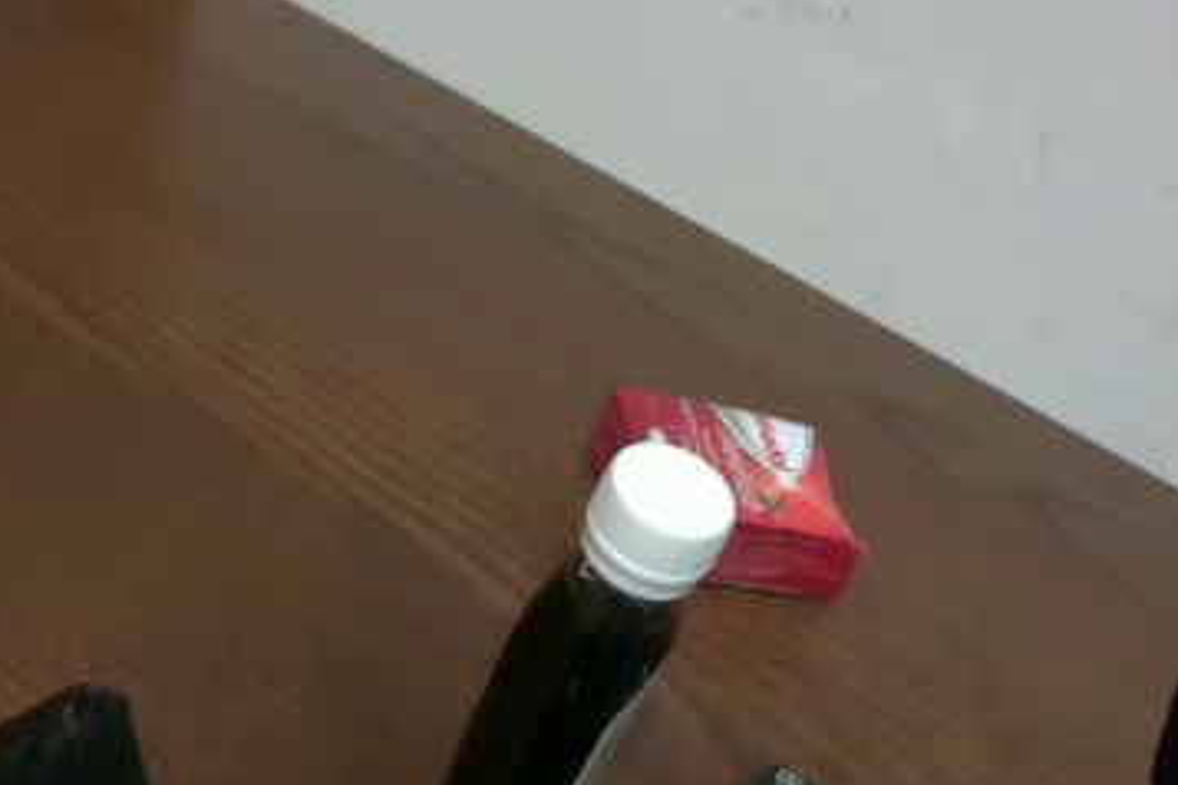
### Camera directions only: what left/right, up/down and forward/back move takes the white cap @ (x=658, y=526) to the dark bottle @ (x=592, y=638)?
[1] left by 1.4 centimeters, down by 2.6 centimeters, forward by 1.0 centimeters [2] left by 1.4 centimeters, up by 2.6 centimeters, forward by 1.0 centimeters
[1] left by 1.4 centimeters, down by 2.6 centimeters, forward by 1.0 centimeters

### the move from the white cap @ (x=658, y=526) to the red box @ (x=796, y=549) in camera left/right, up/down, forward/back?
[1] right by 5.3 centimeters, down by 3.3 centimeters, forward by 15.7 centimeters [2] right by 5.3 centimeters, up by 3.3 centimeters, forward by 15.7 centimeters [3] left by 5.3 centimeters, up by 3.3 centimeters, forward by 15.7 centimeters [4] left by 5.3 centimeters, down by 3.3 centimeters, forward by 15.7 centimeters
[1] right by 5.3 centimeters, down by 3.3 centimeters, forward by 15.7 centimeters

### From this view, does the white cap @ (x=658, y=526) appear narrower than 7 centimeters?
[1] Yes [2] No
[1] Yes

